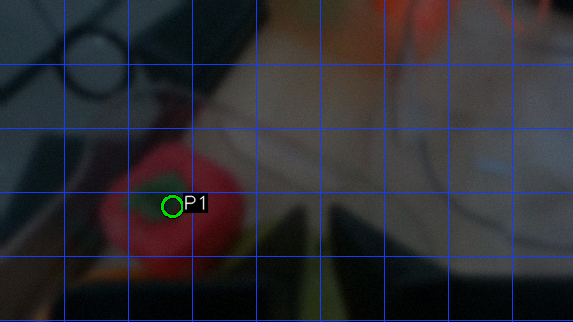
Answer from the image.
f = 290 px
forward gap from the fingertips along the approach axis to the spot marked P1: 1.1 inches
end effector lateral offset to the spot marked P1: Left: 2.6 inches
